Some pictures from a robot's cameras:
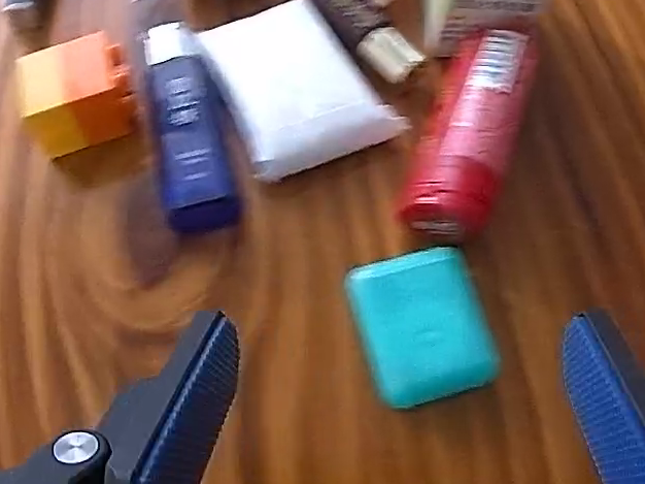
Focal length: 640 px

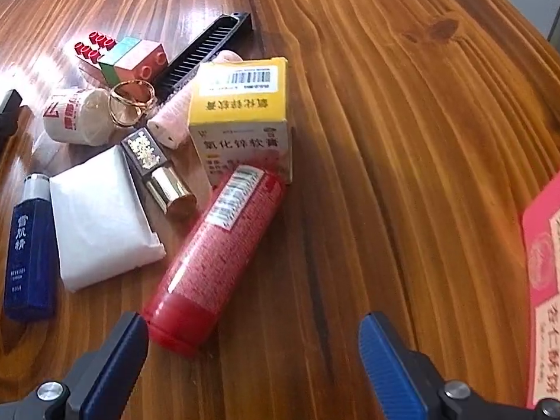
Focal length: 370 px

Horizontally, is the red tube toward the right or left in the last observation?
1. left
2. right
1
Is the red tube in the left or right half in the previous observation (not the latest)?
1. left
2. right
2
